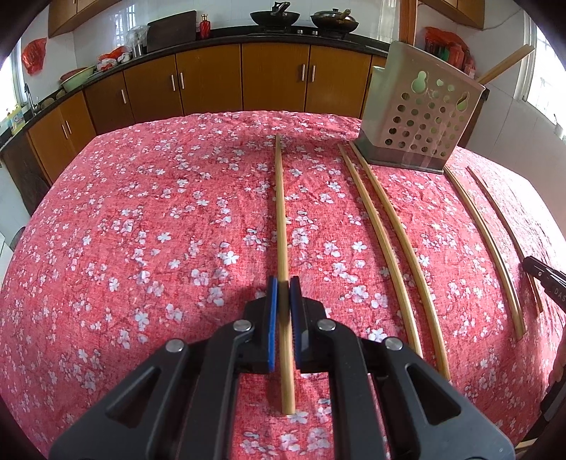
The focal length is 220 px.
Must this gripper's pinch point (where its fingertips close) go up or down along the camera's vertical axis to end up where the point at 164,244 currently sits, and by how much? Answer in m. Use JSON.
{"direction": "up", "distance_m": 0.025}

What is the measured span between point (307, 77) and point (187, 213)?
124.3cm

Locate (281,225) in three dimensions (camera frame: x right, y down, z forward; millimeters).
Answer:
(-1, -4, 156)

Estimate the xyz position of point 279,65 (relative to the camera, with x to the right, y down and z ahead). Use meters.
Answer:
(-0.012, -0.918, 0.957)

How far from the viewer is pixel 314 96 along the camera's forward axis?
1.122 metres

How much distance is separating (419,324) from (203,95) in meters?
1.387

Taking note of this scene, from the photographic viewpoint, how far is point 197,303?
0.120 m

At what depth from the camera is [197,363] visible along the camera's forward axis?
0.064m

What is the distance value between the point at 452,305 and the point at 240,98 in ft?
4.409

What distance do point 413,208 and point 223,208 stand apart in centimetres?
17.4

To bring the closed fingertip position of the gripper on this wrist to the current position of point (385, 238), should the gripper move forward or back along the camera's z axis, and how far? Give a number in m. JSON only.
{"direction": "forward", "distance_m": 0.021}

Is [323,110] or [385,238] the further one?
[323,110]

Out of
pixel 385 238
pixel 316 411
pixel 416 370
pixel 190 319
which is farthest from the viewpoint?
pixel 385 238

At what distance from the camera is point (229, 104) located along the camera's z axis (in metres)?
1.119

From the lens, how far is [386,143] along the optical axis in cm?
20.7

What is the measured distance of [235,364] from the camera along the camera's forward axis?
0.197ft

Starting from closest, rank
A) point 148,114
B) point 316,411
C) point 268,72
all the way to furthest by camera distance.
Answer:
point 316,411 < point 268,72 < point 148,114

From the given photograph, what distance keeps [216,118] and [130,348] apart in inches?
11.77

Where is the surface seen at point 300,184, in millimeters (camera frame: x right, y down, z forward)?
(17, -42, 193)

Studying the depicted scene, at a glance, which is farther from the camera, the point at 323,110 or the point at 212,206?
the point at 323,110

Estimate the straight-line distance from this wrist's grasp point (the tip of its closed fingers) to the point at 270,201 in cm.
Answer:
7.6

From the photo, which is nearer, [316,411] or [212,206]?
[316,411]

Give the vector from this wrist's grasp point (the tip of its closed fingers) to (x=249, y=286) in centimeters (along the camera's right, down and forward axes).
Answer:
(-1.9, -0.1, -0.2)

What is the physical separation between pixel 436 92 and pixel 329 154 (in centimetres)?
14.4

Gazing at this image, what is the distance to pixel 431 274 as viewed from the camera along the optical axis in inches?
5.42

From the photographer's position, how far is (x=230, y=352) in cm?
6.2

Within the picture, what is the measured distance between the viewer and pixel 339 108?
118.8 cm
